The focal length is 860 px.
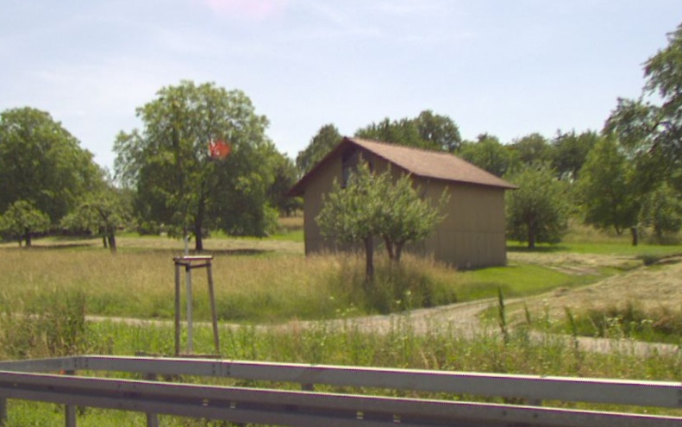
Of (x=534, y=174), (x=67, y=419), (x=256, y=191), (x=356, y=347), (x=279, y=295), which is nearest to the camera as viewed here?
(x=67, y=419)

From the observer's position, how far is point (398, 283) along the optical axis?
28.7 m

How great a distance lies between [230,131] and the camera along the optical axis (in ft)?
208

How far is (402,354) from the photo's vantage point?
1087 cm

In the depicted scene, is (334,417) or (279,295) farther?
(279,295)

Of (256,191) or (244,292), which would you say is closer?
(244,292)

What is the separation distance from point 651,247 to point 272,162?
105 ft

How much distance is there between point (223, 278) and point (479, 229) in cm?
2273

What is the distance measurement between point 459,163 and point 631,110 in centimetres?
1582

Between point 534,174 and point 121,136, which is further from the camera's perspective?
point 534,174

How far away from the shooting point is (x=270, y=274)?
2569cm

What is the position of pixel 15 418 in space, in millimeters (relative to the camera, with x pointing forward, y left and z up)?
(9837, 3938, -2408)

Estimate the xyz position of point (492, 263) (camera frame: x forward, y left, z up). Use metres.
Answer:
(49.55, -8.15, -2.76)

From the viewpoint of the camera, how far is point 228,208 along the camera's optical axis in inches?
2363

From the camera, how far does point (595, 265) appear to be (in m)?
52.8

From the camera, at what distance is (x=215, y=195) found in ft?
199

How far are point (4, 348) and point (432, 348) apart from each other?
749 cm

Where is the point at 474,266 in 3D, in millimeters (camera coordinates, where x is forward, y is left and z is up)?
(47674, -6898, -2802)

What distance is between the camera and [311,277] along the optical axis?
26.2 meters

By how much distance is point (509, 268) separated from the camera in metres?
48.1

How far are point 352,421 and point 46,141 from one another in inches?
2787

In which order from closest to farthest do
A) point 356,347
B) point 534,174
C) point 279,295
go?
point 356,347, point 279,295, point 534,174

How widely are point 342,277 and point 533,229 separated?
1674 inches
